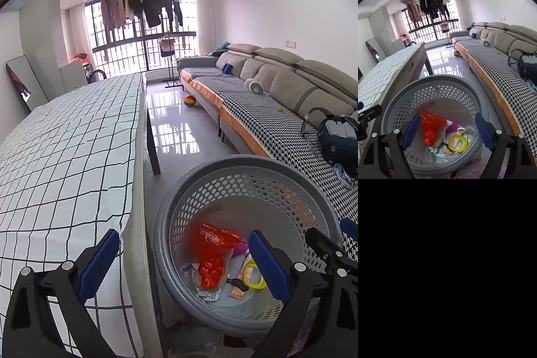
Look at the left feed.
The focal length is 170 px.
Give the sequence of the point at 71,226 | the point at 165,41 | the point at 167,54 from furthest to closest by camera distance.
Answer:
the point at 167,54 > the point at 165,41 > the point at 71,226

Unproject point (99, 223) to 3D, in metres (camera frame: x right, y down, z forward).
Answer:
(-0.088, 0.048, 0.167)

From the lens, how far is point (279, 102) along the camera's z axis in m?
1.125

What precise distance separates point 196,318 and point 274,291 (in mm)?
99

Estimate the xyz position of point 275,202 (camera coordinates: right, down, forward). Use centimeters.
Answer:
(18.7, 4.5, 28.7)

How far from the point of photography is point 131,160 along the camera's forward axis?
234 mm

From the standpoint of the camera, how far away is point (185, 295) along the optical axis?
13.3 centimetres

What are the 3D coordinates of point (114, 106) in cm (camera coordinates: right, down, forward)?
(-18.1, -20.3, 41.6)

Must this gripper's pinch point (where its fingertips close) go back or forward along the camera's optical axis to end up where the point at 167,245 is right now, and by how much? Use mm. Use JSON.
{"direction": "forward", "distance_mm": 47}

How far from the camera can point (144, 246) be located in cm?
15.4

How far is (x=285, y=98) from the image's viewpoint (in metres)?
1.055

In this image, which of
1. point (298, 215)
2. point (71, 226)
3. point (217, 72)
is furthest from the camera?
point (217, 72)

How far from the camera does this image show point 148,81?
3265mm

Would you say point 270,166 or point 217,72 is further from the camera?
point 217,72

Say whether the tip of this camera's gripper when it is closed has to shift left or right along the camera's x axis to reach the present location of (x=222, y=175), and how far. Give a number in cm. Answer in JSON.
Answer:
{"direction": "right", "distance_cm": 7.0}

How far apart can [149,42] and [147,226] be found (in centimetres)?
404.7

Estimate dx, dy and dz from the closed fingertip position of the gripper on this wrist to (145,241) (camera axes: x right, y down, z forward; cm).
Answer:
(-3.8, 2.4, 3.1)

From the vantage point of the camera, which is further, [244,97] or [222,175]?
[244,97]

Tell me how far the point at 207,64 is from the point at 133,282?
2918mm

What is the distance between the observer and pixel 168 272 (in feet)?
0.495

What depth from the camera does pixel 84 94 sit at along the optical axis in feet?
2.031

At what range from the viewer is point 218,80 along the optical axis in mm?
1568

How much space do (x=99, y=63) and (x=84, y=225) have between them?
4.095 meters

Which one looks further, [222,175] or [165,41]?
[165,41]

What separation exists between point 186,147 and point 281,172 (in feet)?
4.229

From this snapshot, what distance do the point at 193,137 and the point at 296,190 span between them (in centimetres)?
143.8

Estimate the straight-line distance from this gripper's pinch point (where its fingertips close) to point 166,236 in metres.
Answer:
0.063
